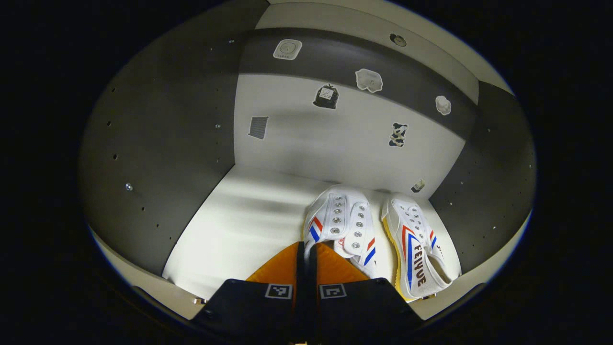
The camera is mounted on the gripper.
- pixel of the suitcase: Not found
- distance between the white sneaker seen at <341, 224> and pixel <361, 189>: 0.183 meters
